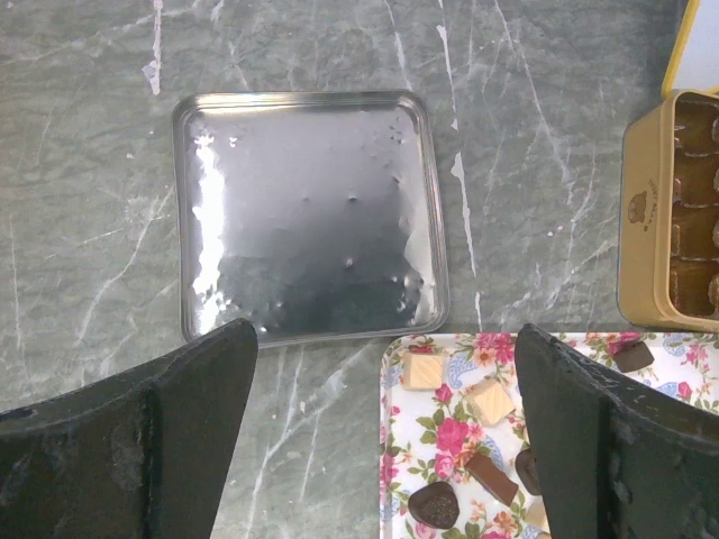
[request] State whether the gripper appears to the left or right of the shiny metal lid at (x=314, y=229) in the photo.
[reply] right
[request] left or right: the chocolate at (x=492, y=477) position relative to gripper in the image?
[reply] right
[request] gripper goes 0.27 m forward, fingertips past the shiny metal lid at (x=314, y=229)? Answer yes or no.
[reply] Yes
